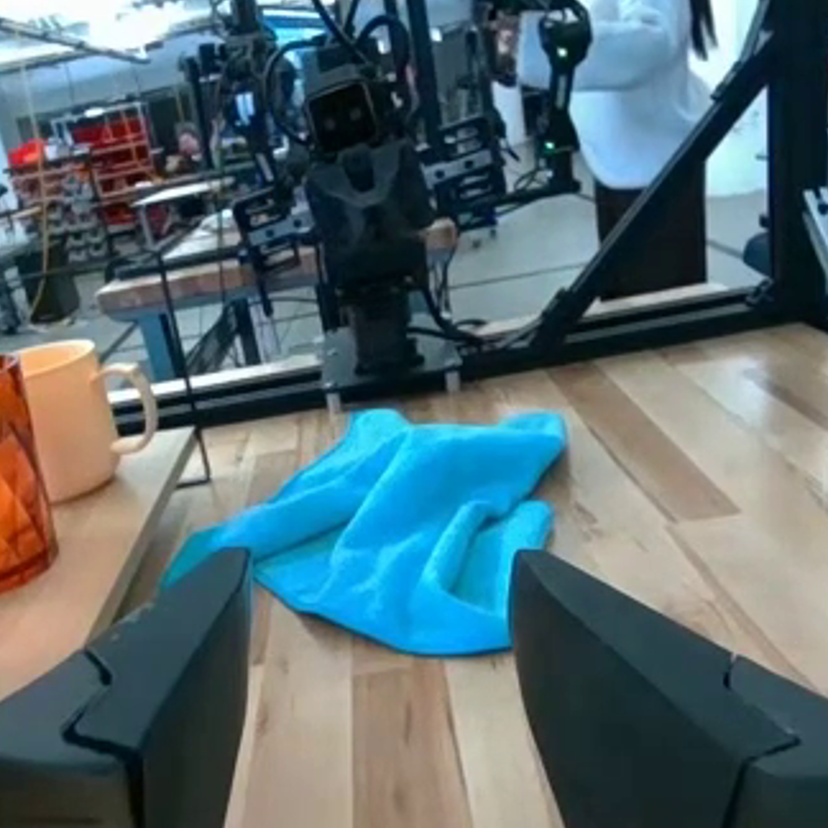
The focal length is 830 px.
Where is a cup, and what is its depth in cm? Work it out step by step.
Pixel: (77, 448)
Edges: (80, 341), (105, 482)
Apparent size = √((105 - 80)² + (482 - 341)²) = 143 px
Real size ≈ 9.5 cm
Distance = focal length · real size / apparent size = 830 · 9.5 / 143 = 55.1 cm
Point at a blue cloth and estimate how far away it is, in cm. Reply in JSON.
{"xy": [384, 540], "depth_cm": 47.7}
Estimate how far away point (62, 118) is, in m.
4.54
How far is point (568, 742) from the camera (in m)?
0.09
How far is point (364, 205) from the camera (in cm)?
61.1
